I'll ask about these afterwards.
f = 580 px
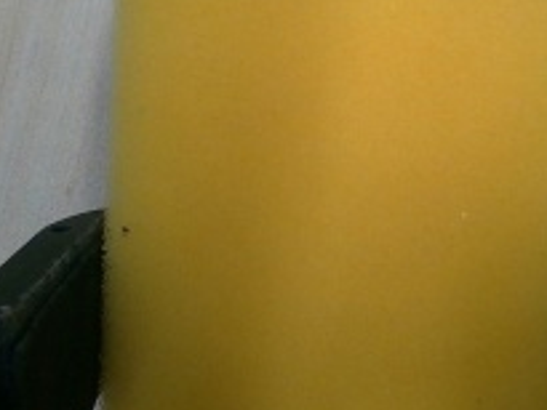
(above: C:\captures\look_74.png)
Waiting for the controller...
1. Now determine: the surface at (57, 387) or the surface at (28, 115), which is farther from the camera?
The surface at (28, 115) is the more distant one.
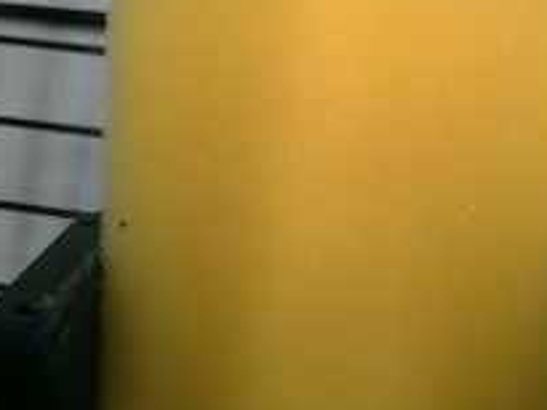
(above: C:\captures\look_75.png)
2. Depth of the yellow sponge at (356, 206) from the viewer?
0.073 meters.
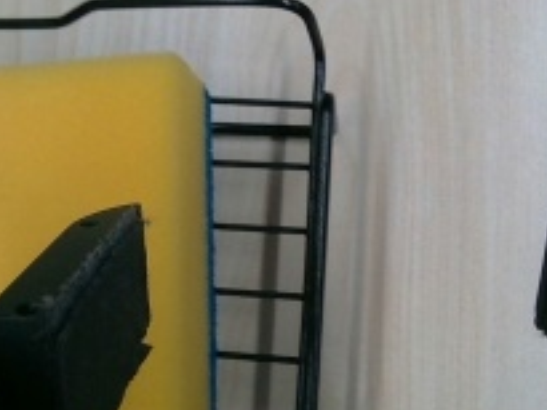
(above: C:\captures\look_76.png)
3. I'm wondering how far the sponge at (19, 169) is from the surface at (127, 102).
Estimated: 0.029 meters.
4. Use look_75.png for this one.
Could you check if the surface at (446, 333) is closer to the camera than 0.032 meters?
no
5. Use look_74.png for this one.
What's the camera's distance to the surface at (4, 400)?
0.065 meters from the camera.
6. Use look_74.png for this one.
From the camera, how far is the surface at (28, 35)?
Roughly 0.119 meters from the viewpoint.
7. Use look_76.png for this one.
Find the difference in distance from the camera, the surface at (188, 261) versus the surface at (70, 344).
Depth difference is 0.063 meters.
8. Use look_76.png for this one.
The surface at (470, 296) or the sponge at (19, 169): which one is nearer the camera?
Pretty sure it's the sponge at (19, 169).
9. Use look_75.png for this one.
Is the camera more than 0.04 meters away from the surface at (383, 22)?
yes
